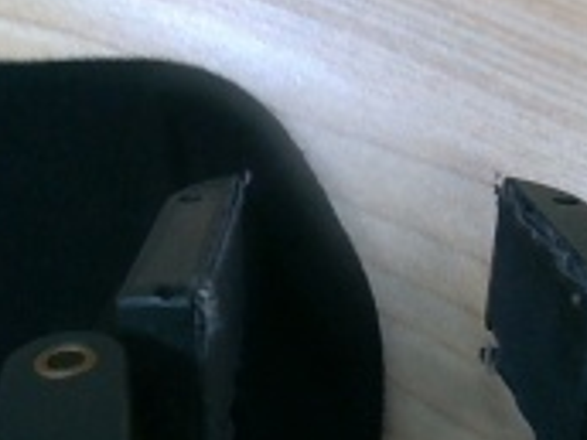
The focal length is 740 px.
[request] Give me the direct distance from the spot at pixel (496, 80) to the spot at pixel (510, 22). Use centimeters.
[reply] 1.2 cm
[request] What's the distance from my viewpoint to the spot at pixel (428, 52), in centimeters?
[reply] 12.8 cm
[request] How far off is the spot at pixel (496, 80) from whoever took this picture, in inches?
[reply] 5.0 in
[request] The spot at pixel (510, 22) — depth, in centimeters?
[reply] 12.9 cm
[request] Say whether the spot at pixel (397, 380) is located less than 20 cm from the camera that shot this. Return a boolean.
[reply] true
